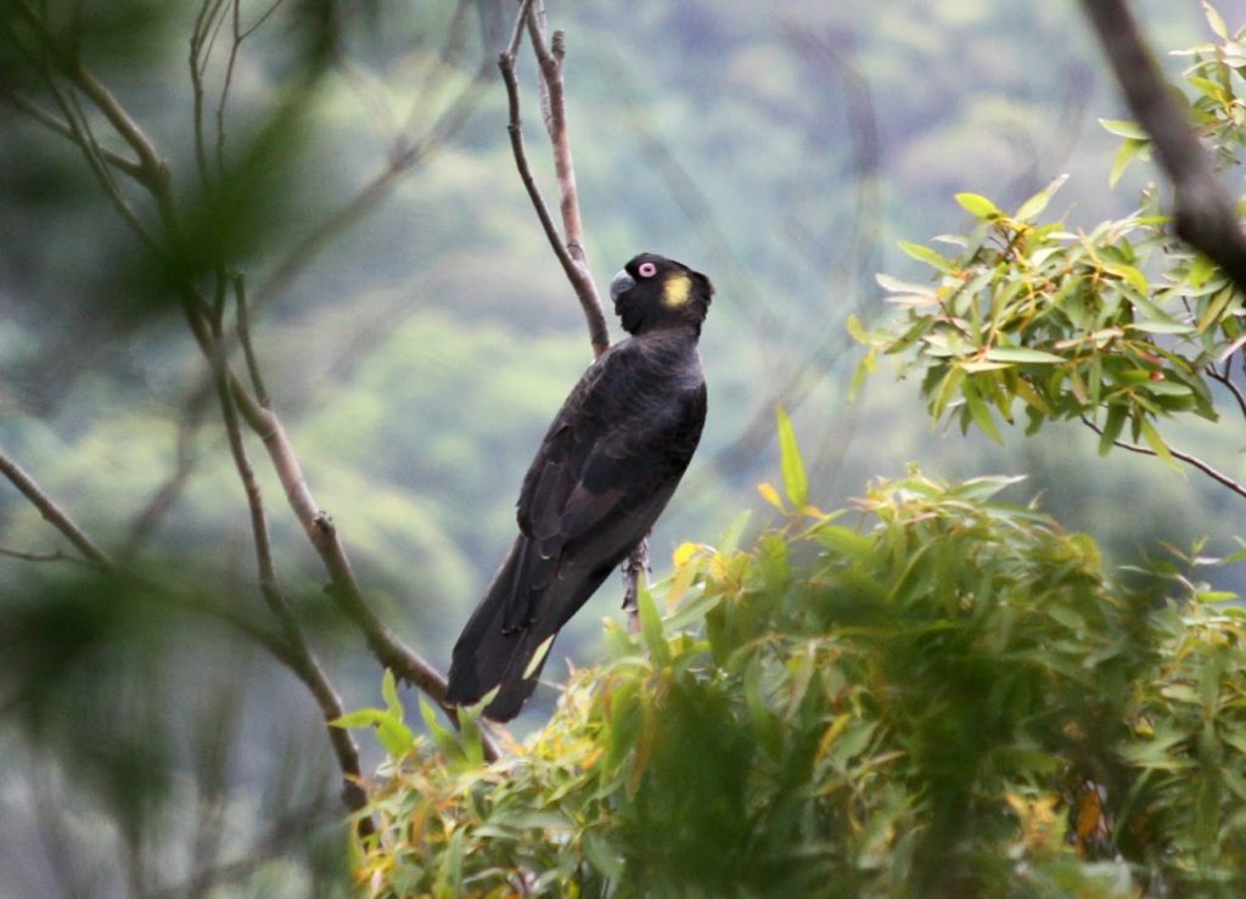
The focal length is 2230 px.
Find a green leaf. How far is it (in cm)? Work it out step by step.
Position in the image: (791, 462)
Edges: (780, 406), (798, 507)
Apparent size = sqrt((798 - 780)^2 + (507 - 406)^2) = 103 px
Actual size: about 12.4 cm
Distance = focal length * actual size / apparent size = 2230 * 12.4 / 103 = 268.5 cm
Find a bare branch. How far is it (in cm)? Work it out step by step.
Position in the image: (287, 617)
Edges: (215, 348), (365, 830)
Apparent size = sqrt((365 - 215)^2 + (830 - 348)^2) = 505 px
Actual size: about 49.6 cm
Distance = focal length * actual size / apparent size = 2230 * 49.6 / 505 = 219.0 cm
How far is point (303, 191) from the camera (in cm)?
213.2
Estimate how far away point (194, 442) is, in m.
2.14
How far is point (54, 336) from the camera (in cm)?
211.1
